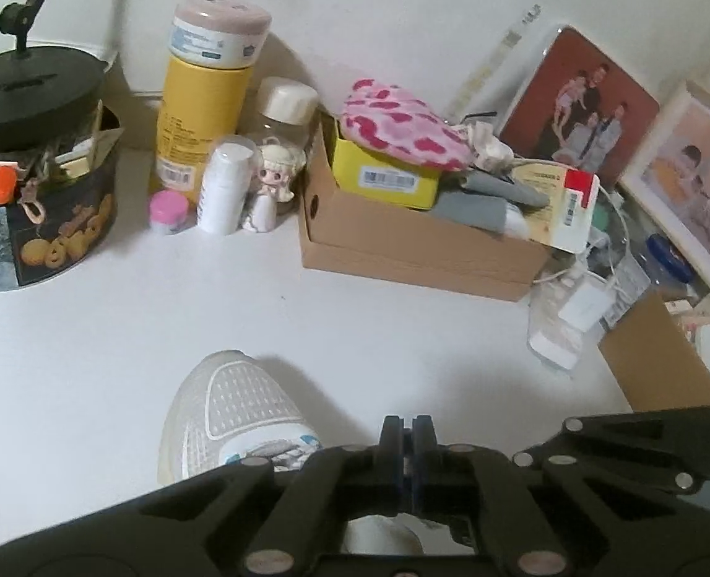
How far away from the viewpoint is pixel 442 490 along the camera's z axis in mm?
99

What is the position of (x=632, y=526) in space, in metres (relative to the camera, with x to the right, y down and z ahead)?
(0.044, 0.038, 0.057)

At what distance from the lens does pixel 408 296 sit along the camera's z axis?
504 millimetres

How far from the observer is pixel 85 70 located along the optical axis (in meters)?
0.335

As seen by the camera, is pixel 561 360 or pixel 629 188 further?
pixel 629 188

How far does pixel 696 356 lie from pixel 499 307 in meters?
0.255

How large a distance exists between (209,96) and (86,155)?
12.6 centimetres

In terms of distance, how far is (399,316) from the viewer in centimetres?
47.5

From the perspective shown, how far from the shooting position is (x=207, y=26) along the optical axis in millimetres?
340

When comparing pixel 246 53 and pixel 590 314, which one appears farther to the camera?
pixel 590 314

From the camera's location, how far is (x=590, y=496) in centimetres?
7.3

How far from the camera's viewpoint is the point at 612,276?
610 millimetres

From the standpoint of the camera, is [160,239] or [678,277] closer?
[160,239]

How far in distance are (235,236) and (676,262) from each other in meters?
0.580

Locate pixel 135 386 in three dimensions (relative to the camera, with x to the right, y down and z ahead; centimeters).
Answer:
(-16.7, 7.0, 31.4)

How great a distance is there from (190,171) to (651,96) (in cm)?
65.2

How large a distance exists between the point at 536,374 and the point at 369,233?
24.5 cm

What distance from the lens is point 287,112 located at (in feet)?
1.519

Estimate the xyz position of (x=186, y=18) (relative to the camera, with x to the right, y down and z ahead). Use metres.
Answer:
(-0.156, -0.240, 0.339)

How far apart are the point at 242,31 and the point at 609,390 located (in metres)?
0.583

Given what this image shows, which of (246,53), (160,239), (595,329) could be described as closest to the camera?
(246,53)

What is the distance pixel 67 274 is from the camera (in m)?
0.357

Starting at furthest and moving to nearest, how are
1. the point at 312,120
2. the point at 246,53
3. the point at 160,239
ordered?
the point at 312,120 > the point at 160,239 > the point at 246,53
